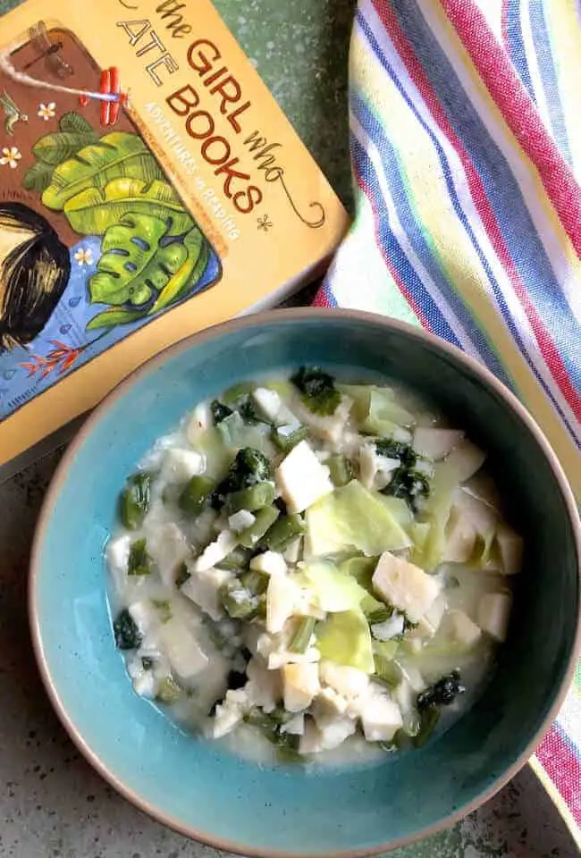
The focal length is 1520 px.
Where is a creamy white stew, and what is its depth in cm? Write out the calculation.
Location: (314, 571)
Edges: (110, 567), (517, 571)
Size in pixels = √((517 − 110)² + (571 − 567)²) = 407 px
Real size ≈ 12.4 cm
Depth = focal length × real size / size in pixels = 1520 × 12.4 / 407 = 46.3 cm
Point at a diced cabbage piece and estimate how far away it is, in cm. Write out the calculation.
Location: (353, 524)
Edges: (307, 519), (404, 530)
Size in pixels = √((404 − 307)² + (530 − 519)²) = 98 px
Real size ≈ 3.0 cm
Depth = focal length × real size / size in pixels = 1520 × 3.0 / 98 = 46.5 cm
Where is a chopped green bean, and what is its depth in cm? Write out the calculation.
Location: (135, 500)
Edges: (130, 529), (141, 474)
Size in pixels = √((141 − 130)² + (529 − 474)²) = 56 px
Real size ≈ 1.7 cm
Depth = focal length × real size / size in pixels = 1520 × 1.7 / 56 = 46.1 cm
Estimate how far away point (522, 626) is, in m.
0.47
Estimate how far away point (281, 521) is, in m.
0.46
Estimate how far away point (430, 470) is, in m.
0.47
